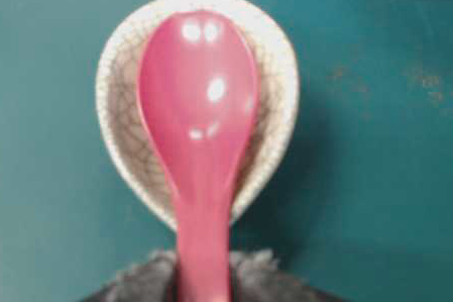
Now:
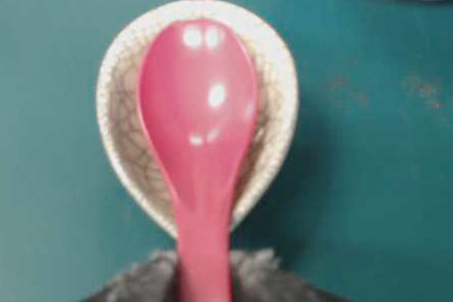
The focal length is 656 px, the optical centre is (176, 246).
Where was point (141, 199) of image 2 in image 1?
[141, 192]
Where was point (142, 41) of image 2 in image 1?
[142, 34]
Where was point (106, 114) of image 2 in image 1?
[105, 107]
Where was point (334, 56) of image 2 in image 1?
[335, 47]
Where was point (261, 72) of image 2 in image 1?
[262, 63]
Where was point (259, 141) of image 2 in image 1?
[260, 134]
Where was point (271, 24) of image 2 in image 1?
[271, 15]
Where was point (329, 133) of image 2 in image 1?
[330, 126]
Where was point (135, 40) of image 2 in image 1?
[135, 33]
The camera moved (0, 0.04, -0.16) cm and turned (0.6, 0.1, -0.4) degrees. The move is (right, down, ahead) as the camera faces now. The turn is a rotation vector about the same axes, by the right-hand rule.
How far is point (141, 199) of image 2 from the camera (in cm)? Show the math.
Match in image 1: (141, 192)
Lens distortion: small
Without the rotation = (141, 192) rotated by (-0.6, -0.1, 0.4) degrees = (140, 199)
Shift in x = 140 - 141 = -1 px, too small to triangulate
Estimated depth ≈ 19.0 cm
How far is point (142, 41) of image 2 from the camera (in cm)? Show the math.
Match in image 1: (142, 34)
Lens distortion: small
Without the rotation = (142, 34) rotated by (-0.6, -0.1, 0.4) degrees = (142, 41)
Shift in x = 142 - 142 = 0 px, too small to triangulate
Estimated depth ≈ 21.7 cm
